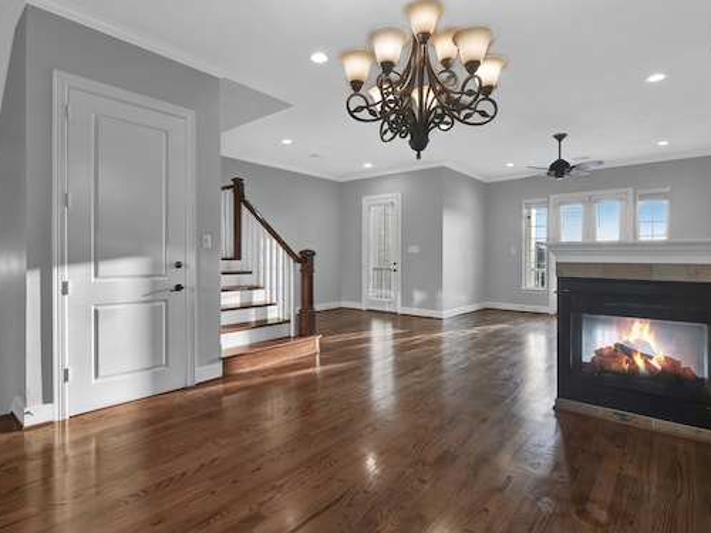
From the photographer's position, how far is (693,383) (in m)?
2.67

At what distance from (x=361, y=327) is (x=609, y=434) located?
4.11 metres

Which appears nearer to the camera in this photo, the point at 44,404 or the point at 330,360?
the point at 44,404

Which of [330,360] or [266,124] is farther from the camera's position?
[266,124]

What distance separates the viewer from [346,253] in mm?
8865

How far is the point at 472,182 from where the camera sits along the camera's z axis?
8.58 metres

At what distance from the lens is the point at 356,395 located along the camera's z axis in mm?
3323

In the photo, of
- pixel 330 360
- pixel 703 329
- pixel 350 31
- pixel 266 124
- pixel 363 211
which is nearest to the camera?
pixel 703 329

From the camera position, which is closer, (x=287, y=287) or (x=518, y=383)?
(x=518, y=383)

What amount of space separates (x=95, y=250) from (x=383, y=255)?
20.0 feet

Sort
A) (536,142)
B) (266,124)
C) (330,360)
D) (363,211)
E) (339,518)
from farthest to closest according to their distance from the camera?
(363,211), (536,142), (266,124), (330,360), (339,518)

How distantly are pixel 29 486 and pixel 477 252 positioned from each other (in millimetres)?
8093

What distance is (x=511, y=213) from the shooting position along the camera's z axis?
8.78 meters

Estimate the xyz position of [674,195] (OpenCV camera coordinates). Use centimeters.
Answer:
(537, -120, 736)

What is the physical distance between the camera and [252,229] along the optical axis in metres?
5.28

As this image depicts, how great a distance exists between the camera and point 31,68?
2.64 m

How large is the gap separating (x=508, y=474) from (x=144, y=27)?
12.6 feet

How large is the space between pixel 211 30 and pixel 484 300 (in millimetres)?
7519

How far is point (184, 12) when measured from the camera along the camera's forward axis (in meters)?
2.91

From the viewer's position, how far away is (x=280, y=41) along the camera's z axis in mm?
3338

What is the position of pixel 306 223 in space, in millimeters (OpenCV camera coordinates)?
(-990, -843, 8188)

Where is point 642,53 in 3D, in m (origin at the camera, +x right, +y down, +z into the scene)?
(2.46, -1.84, 3.76)

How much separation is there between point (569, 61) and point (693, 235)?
519 centimetres
